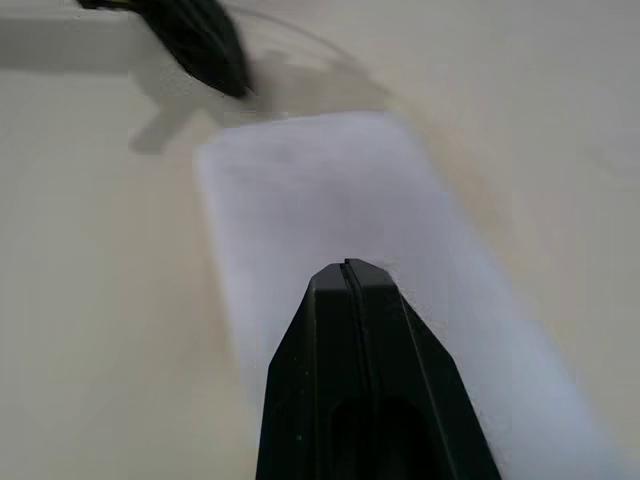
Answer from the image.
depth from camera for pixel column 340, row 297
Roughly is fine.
Roughly 7 cm
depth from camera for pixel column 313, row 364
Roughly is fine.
Roughly 6 cm
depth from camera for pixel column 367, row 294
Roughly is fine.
Roughly 7 cm
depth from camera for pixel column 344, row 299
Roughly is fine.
Roughly 7 cm
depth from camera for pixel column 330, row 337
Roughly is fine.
Roughly 6 cm
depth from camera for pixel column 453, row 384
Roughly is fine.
Roughly 6 cm
